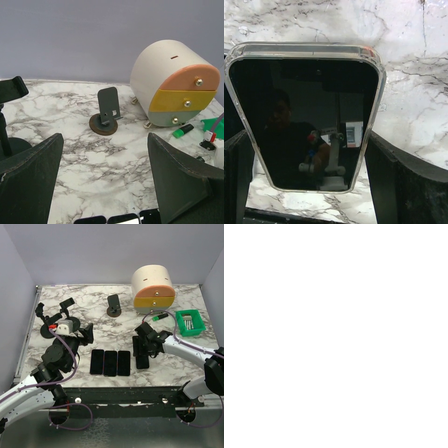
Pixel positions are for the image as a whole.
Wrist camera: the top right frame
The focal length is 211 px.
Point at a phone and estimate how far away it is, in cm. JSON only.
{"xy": [305, 101], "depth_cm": 10.9}
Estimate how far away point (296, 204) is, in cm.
25.3
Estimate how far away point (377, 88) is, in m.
0.099
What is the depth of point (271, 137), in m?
0.132
